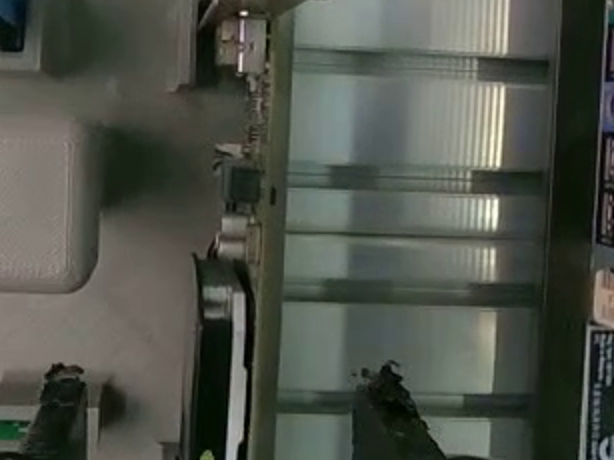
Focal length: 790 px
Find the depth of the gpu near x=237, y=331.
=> 19.4 cm.
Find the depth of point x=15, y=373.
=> 26.0 cm.
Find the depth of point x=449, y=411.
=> 29.6 cm.
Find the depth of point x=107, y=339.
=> 26.5 cm.
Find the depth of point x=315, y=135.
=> 27.6 cm.
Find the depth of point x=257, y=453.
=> 20.3 cm.
